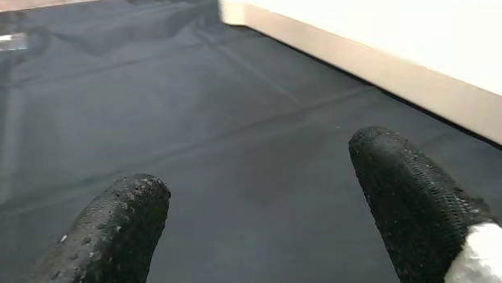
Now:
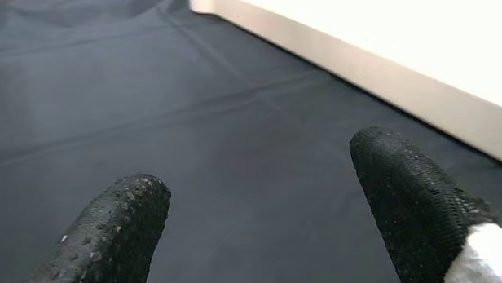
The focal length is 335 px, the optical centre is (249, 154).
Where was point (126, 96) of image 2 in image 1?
[177, 114]
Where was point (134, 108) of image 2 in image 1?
[187, 126]
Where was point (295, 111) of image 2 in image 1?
[347, 123]
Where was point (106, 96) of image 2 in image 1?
[157, 115]
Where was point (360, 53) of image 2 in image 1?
[409, 63]
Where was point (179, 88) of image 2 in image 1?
[227, 104]
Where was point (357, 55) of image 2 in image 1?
[405, 64]
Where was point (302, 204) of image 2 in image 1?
hidden
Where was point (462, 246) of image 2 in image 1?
on the gripper
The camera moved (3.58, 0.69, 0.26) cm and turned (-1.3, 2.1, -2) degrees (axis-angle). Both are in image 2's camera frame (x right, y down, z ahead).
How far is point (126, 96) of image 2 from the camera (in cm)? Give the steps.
Same point in image 1: (177, 114)
Lens distortion: small
Without the rotation = (177, 114) rotated by (1.3, -2.1, 2) degrees = (165, 103)
Disparity in x = 165 - 126 = 39 px
Pixels from centre = 165 - 249 = -84 px
Depth = (focal length × move right - pixels from centre × move ahead) / disparity = (335 × 3.58 - (-84) × 0.26) / 39 = (1199.3 - (-21.84)) / 39 = 1221.14 / 39 = 31.3 cm
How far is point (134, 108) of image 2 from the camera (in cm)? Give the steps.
Same point in image 1: (187, 126)
Lens distortion: small
Without the rotation = (187, 126) rotated by (1.3, -2.1, 2) degrees = (175, 116)
Disparity in x = 175 - 134 = 41 px
Pixels from centre = 175 - 249 = -74 px
Depth = (focal length × move right - pixels from centre × move ahead) / disparity = (335 × 3.58 - (-74) × 0.26) / 41 = (1199.3 - (-19.24)) / 41 = 1218.54 / 41 = 29.7 cm
